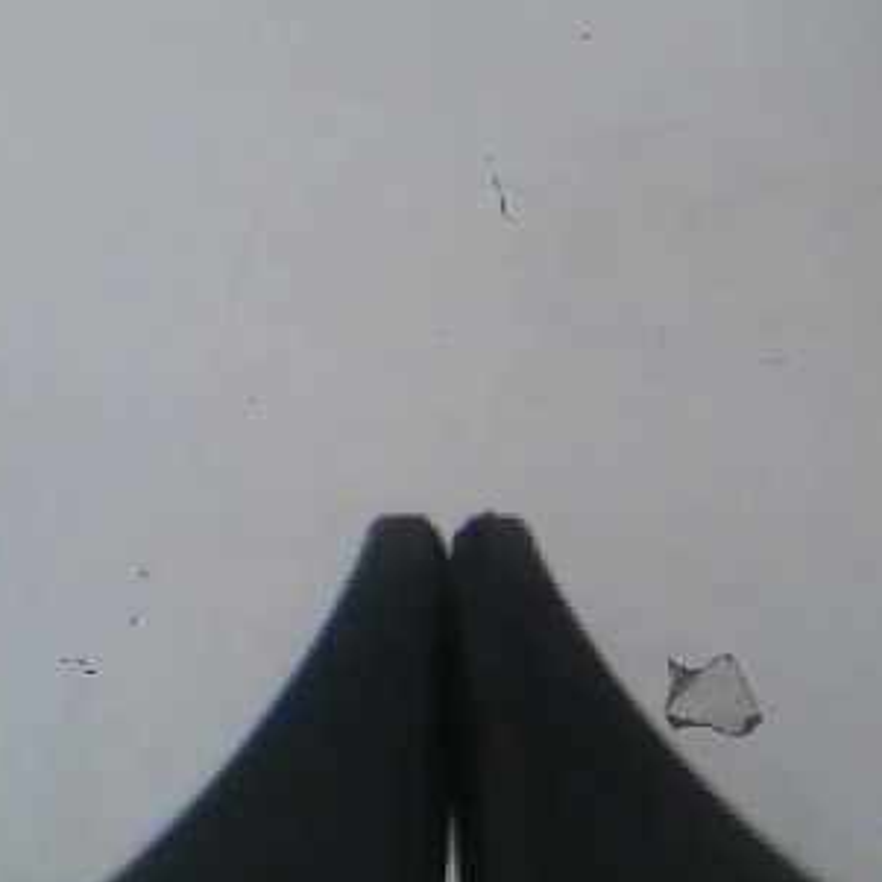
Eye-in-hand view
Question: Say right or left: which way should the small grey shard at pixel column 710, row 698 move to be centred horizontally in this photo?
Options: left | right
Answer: left

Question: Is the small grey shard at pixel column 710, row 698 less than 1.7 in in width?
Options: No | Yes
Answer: Yes

